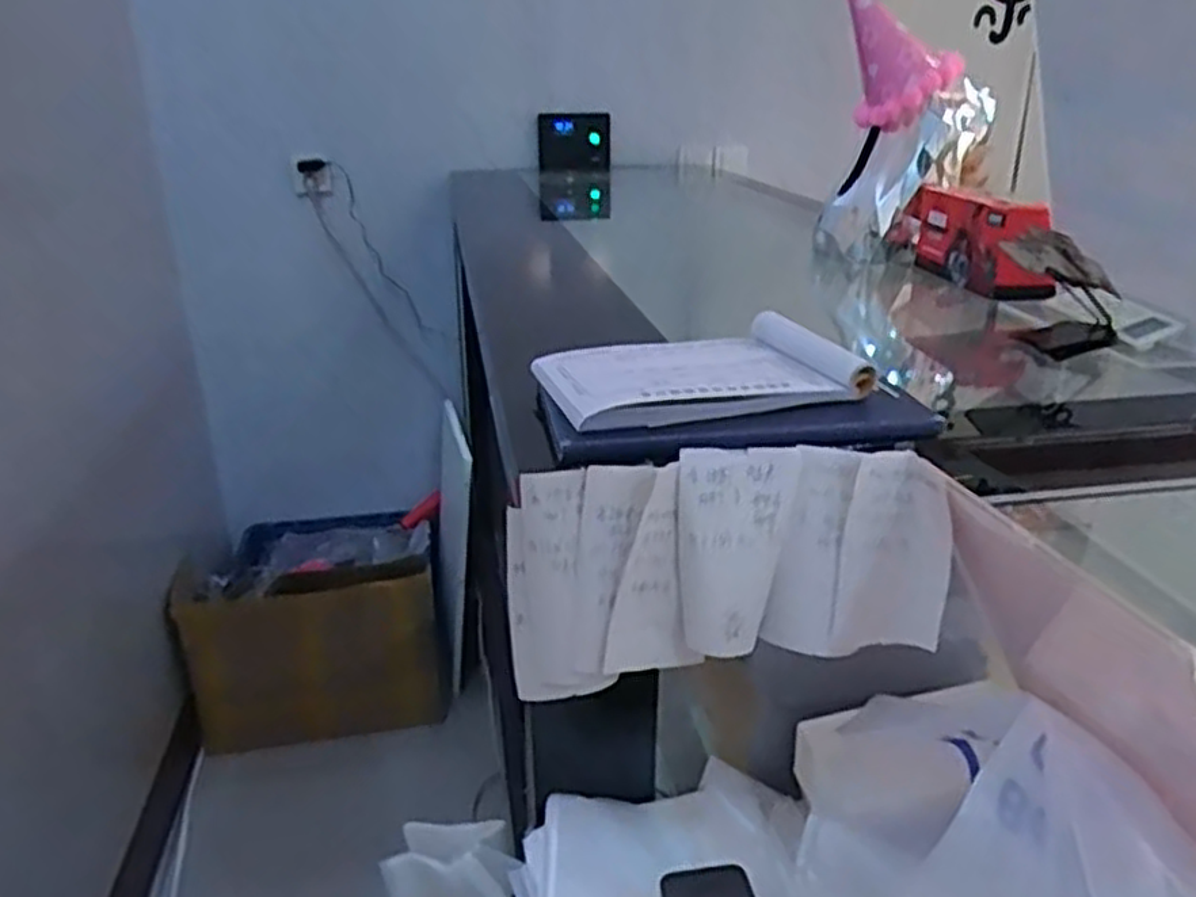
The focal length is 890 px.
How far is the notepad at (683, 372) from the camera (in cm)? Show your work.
Edge pixels: (546, 392), (848, 351)
True size: about 20.9 cm
Apparent size = sqrt((848 - 546)^2 + (392 - 351)^2) = 305 px
Depth = focal length * true size / apparent size = 890 * 20.9 / 305 = 61.0 cm
